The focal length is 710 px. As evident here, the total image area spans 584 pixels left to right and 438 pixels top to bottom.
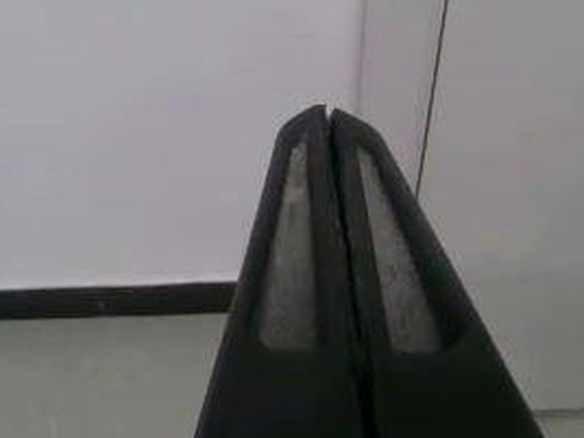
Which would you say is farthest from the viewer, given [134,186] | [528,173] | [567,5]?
[134,186]

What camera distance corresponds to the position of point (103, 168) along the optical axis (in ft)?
2.63

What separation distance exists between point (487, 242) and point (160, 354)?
19.96 inches

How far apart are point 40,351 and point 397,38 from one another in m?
0.65

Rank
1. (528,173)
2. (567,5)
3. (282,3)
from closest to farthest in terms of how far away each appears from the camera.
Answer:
(567,5) < (528,173) < (282,3)

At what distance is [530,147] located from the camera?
0.52 m

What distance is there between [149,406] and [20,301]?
220 millimetres

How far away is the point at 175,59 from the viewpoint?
71.3 cm

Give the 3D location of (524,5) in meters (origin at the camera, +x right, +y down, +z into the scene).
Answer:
(0.141, -0.131, 0.432)

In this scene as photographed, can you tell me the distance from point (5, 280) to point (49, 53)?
13.77 inches

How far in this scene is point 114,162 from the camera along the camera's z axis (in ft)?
2.62

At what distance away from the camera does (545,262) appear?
60.7 centimetres

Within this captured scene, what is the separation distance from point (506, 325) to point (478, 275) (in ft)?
0.27

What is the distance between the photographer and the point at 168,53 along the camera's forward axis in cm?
70.8

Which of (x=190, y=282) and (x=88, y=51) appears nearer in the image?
(x=88, y=51)

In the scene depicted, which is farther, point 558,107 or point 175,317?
point 175,317

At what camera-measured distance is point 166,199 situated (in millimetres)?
840

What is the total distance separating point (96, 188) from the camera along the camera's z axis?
2.692 ft

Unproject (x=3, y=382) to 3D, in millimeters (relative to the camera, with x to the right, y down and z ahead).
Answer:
(-366, 205, 900)

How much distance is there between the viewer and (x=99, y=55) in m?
0.70

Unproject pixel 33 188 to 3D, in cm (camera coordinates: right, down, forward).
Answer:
(-30.0, -3.5, 81.2)

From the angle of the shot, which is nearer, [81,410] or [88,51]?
[88,51]

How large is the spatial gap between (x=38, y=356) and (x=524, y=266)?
0.63 metres
